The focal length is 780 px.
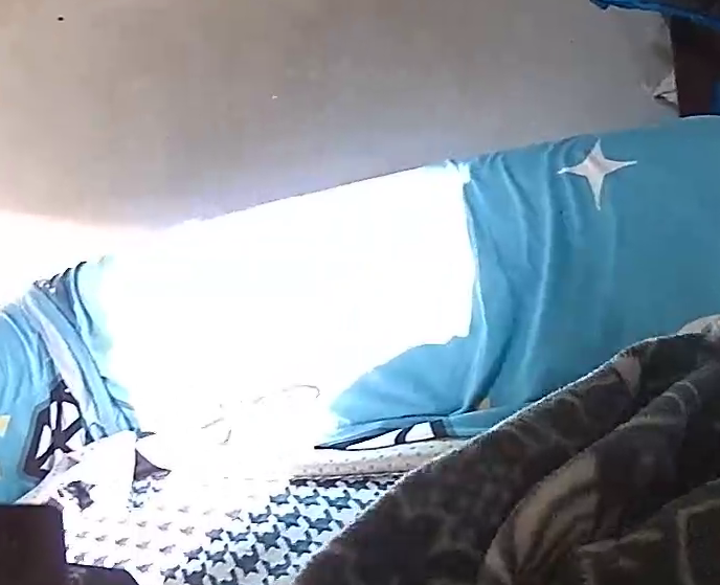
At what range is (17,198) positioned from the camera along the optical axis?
839 mm

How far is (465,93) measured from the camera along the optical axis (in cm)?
124.4

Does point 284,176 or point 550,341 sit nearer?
point 550,341

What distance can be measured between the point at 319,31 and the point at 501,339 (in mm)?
743

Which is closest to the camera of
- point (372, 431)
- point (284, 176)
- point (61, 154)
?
point (372, 431)

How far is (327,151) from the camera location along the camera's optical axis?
1.089 meters

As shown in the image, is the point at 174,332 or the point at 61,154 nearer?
the point at 174,332

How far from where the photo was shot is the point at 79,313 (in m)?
0.691

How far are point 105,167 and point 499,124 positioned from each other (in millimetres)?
672

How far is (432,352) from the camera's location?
0.508 meters

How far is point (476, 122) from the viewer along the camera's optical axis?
1.256 meters

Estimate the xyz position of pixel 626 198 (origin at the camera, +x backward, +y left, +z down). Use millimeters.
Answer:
(-430, -150, -58)

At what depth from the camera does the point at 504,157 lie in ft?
1.604

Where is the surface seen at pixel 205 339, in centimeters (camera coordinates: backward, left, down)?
(-61.7, 12.3, 3.5)

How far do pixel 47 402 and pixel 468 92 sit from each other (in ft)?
2.790

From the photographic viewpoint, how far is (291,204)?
57.6 cm

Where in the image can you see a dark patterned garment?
[696, 524]

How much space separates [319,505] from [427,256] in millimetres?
173
